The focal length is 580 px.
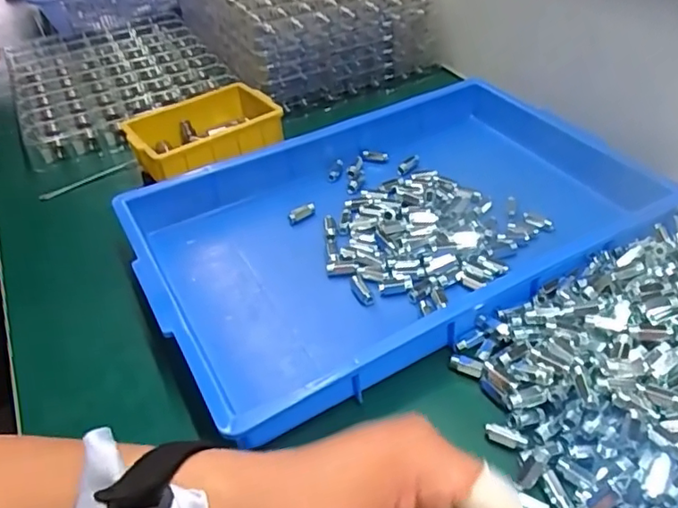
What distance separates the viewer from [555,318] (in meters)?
0.402

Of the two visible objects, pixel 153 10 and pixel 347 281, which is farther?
pixel 153 10

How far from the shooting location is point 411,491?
237 millimetres

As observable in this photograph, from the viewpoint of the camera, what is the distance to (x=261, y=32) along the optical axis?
66.5 cm

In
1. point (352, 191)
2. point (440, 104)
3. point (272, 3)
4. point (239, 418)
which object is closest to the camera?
point (239, 418)

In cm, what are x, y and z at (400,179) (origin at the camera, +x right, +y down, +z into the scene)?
(6.2, -7.5, 57.6)

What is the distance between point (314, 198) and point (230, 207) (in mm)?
84

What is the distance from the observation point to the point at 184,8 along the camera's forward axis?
0.924 meters

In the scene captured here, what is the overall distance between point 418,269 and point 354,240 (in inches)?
2.63

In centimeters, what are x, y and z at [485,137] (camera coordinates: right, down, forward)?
(17.3, -13.8, 67.0)

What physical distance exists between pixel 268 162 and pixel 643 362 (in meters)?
0.383

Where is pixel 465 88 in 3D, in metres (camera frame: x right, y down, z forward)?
(0.147, -0.192, 0.659)

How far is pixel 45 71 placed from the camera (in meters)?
0.843

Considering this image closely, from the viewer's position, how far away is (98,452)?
0.272 m

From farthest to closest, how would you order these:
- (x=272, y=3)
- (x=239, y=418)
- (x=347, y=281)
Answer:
(x=272, y=3) → (x=347, y=281) → (x=239, y=418)

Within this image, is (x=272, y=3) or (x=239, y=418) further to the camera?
(x=272, y=3)

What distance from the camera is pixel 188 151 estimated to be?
58.5 cm

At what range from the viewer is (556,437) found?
35.7 centimetres

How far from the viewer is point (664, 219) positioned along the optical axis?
1.536 ft

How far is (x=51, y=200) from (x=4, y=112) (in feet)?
0.811

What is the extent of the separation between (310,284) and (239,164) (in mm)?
158

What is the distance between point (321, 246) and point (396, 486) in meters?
0.303

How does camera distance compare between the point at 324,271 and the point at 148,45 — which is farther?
the point at 148,45
